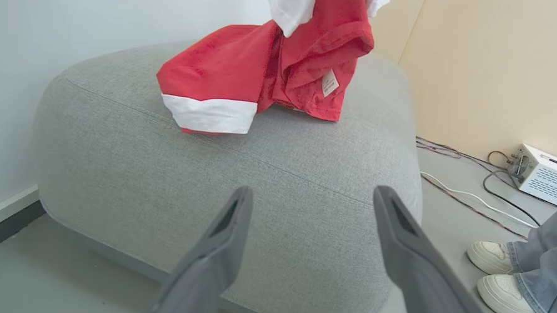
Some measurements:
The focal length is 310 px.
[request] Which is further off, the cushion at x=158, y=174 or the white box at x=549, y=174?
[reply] I think the white box.
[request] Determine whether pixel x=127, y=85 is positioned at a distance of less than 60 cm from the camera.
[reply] Yes
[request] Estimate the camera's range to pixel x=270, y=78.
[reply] Close to 39.9 cm.
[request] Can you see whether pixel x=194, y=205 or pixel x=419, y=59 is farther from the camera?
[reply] My answer is pixel x=419, y=59.
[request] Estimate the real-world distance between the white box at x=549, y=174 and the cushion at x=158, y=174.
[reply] Straight line: 158.1 cm.
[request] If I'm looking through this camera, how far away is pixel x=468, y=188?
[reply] 119.1 cm, roughly.
